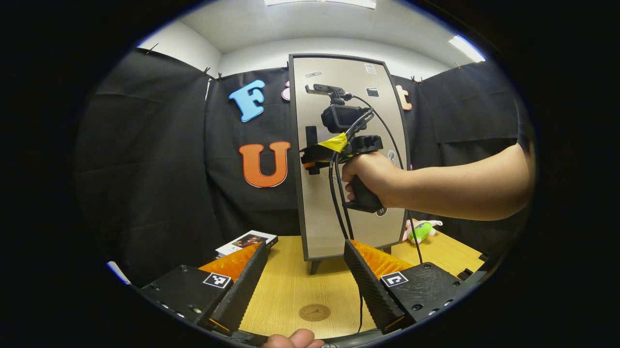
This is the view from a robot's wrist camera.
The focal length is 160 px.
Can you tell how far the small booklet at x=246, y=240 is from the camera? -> Around 22 in.
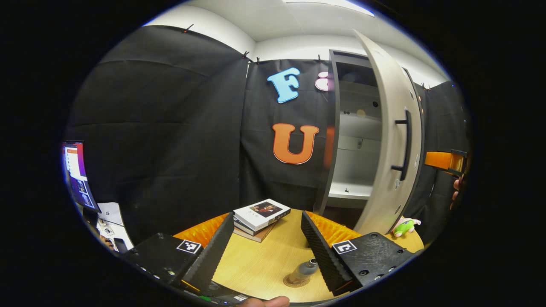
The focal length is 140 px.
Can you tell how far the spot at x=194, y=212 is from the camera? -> Around 29 in.
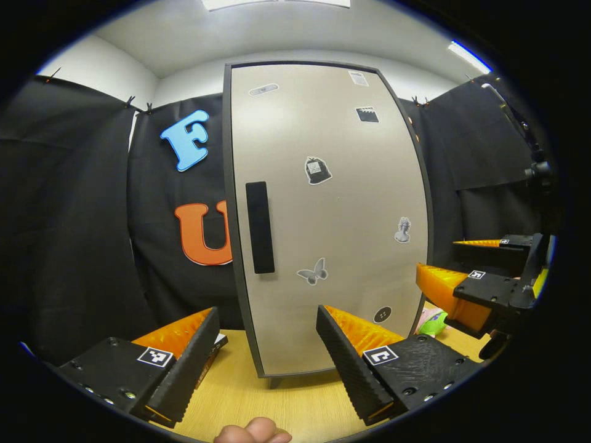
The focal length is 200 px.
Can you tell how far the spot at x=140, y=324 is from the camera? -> Around 22 in.
